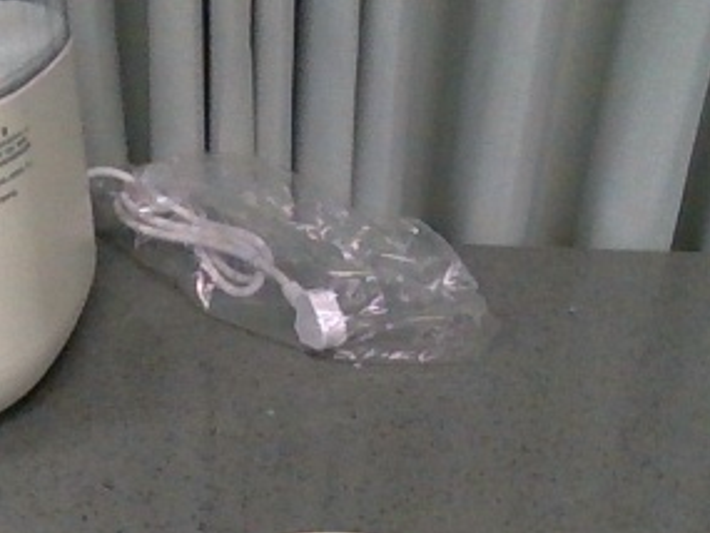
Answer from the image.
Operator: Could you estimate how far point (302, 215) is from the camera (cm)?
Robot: about 61.7 centimetres
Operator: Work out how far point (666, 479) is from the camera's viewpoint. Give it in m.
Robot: about 0.471 metres
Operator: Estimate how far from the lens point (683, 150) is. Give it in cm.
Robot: about 67.8 centimetres
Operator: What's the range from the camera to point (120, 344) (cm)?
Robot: about 54.0 centimetres
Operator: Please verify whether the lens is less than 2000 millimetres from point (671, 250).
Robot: yes
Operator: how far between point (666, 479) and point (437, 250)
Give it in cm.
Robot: about 18.2 centimetres
